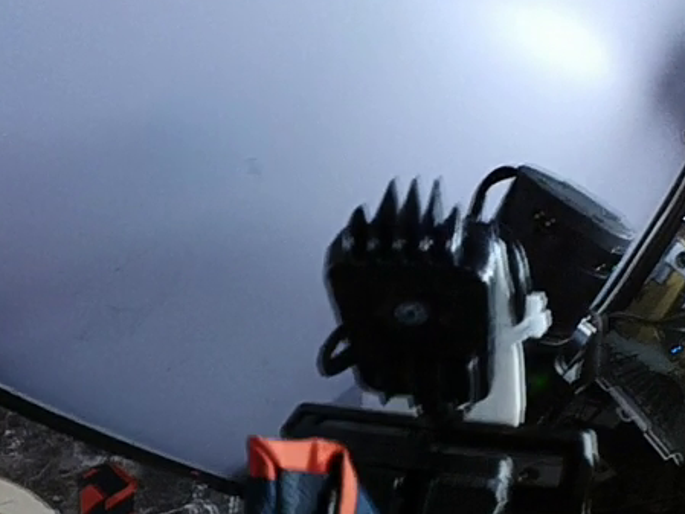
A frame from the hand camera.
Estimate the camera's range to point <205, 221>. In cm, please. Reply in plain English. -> About 56.9cm.
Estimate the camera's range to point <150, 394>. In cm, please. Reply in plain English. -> About 64.8cm.
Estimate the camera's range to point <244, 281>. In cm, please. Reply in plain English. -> About 60.5cm.
